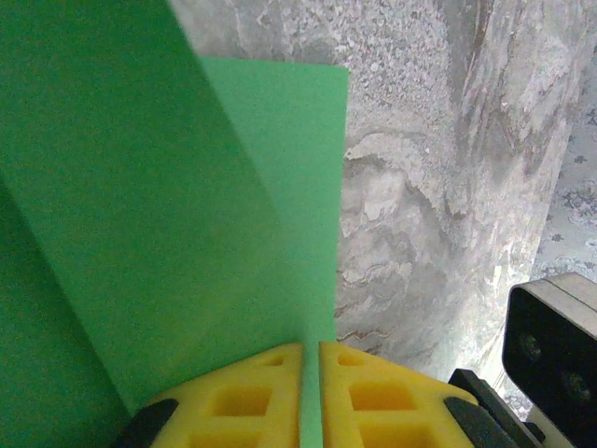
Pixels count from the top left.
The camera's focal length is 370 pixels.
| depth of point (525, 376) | 12.9 centimeters |
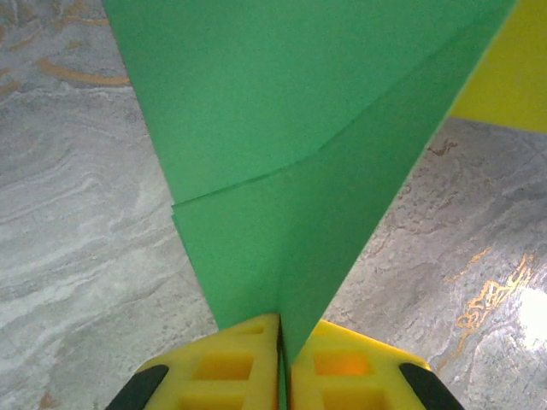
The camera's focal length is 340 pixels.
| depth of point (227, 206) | 10.0 centimeters |
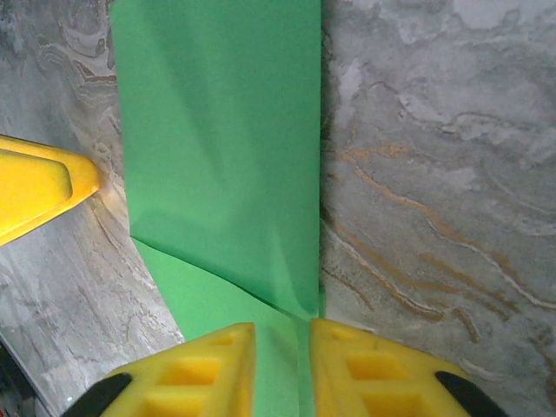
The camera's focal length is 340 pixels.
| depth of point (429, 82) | 7.6 centimeters |
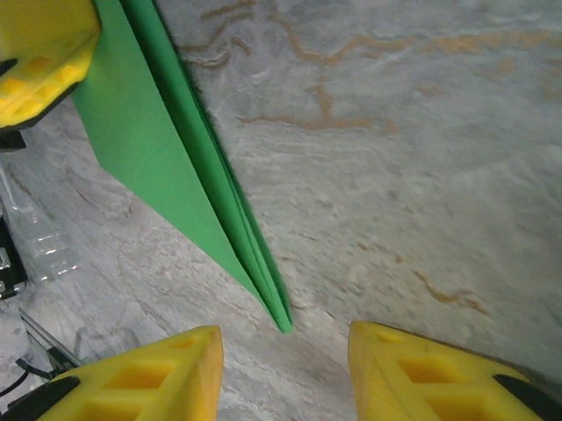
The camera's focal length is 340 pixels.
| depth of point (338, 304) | 9.8 centimeters |
